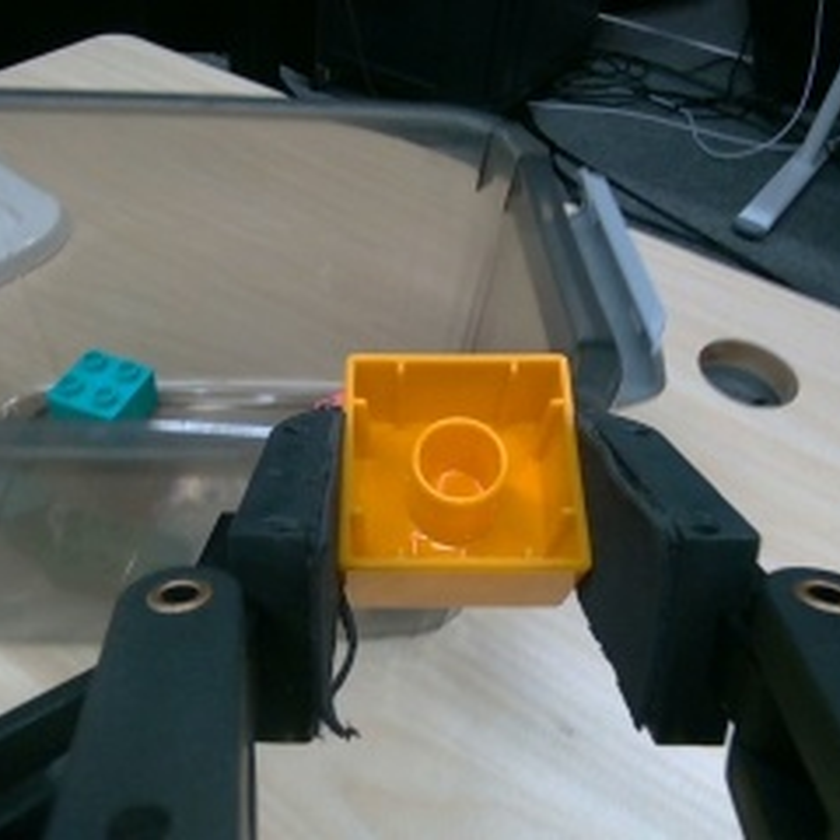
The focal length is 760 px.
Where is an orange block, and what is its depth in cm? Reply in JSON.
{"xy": [460, 491], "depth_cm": 11.4}
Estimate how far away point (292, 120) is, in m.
0.27
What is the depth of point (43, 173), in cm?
28.1
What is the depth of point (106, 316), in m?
0.33
